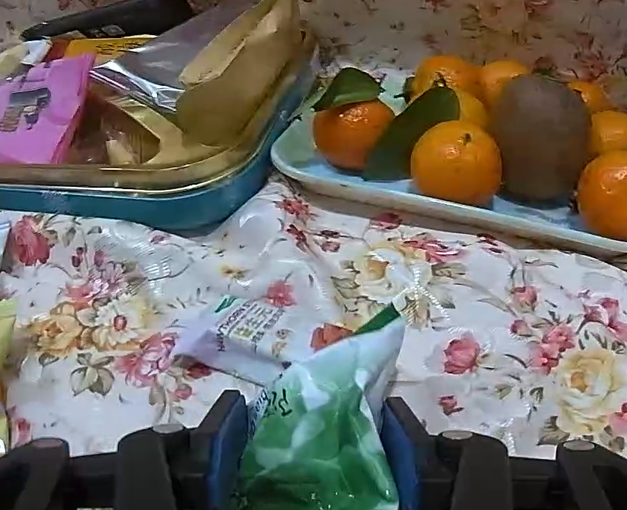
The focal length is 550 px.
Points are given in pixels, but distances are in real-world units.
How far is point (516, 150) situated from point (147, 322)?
0.17 metres

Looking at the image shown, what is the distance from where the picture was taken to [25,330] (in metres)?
0.21

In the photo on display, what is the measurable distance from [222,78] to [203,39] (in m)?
0.08

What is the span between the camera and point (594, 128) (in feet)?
0.80

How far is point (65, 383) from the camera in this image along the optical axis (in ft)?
0.61

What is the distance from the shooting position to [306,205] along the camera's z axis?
249 millimetres

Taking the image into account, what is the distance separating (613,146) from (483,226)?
0.08 meters

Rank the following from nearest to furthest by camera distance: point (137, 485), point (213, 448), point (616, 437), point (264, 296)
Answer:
point (137, 485) → point (213, 448) → point (616, 437) → point (264, 296)

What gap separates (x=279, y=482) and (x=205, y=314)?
0.326 feet

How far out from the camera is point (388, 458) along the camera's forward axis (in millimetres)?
109

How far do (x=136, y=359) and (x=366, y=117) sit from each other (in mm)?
147

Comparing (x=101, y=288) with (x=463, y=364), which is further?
(x=101, y=288)

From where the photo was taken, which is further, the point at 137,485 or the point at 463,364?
the point at 463,364

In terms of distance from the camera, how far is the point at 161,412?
0.581 feet

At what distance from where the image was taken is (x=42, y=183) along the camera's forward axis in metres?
0.25

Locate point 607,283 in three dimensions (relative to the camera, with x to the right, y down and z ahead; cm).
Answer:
(11.8, 1.1, 20.2)

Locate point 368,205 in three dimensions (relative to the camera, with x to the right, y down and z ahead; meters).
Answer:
(0.024, -0.022, 0.247)

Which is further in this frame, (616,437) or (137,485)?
(616,437)

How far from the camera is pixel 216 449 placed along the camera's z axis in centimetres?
9.8

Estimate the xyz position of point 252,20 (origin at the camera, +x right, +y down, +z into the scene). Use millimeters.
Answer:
(-33, -129, 289)

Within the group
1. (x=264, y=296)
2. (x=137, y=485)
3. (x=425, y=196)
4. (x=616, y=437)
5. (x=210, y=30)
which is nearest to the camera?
(x=137, y=485)

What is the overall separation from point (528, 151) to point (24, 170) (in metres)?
0.24

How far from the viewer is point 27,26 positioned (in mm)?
414
